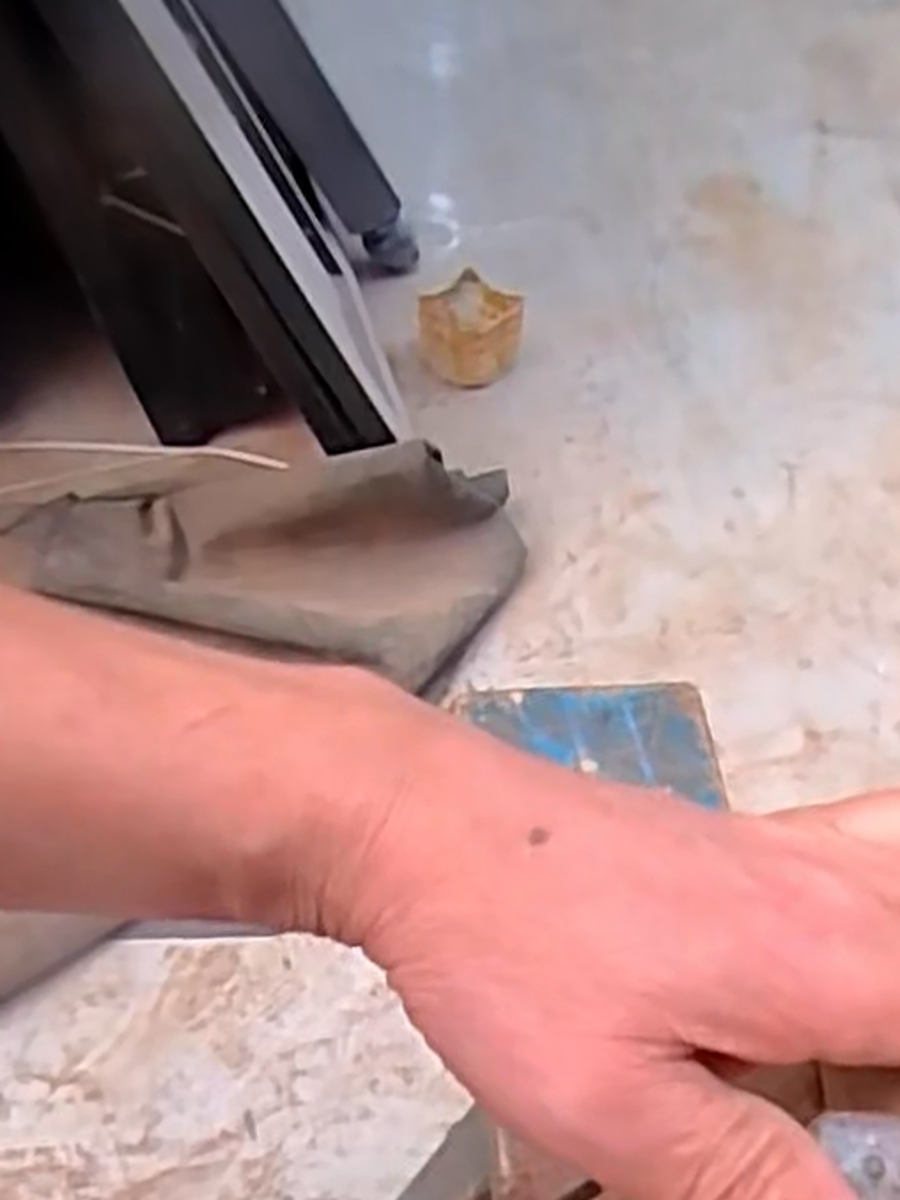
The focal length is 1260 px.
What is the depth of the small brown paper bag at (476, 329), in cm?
160.9
